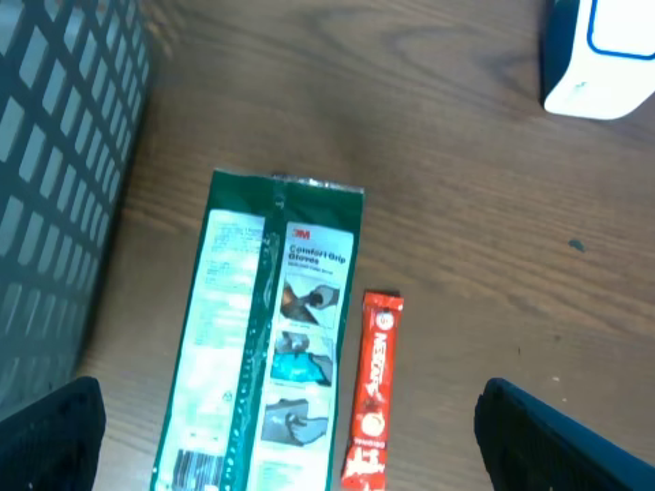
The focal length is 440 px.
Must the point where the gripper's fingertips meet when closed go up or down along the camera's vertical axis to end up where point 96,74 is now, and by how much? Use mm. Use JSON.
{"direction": "up", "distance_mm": 135}

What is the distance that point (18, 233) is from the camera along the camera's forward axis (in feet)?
0.639

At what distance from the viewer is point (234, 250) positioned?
1.227ft

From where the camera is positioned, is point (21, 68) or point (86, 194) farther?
point (86, 194)

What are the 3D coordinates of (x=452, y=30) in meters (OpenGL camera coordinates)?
(0.130, 0.226, -0.478)

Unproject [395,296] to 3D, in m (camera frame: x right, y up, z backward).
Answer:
(0.058, -0.045, -0.394)

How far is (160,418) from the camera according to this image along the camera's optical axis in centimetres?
34.2

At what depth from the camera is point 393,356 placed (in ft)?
1.237

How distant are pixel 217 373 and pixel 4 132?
23.5 cm

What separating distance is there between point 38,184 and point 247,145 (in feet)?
0.741

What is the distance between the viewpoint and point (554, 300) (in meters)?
0.417

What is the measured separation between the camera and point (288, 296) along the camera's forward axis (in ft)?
1.203

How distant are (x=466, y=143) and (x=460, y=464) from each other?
0.289m

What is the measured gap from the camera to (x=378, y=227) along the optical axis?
16.14 inches

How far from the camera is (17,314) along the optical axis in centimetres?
20.8

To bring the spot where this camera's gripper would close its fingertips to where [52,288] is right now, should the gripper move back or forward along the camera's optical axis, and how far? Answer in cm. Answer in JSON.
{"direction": "forward", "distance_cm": 15.3}

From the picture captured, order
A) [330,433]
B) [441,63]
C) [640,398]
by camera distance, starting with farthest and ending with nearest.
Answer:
1. [441,63]
2. [640,398]
3. [330,433]

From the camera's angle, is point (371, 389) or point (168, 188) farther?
point (168, 188)

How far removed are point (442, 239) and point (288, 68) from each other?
0.734 ft

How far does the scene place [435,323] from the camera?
396mm

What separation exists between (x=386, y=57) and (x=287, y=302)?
27.2cm

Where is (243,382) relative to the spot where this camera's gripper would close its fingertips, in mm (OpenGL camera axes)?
(-57, -75, -251)

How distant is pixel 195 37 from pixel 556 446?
465mm

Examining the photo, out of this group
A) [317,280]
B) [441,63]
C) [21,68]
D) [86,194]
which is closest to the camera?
[21,68]

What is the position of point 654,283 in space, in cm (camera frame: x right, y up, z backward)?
(30.1, -3.5, -43.6)

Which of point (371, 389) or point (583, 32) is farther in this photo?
point (583, 32)

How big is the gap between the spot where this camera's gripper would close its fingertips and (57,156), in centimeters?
19.9
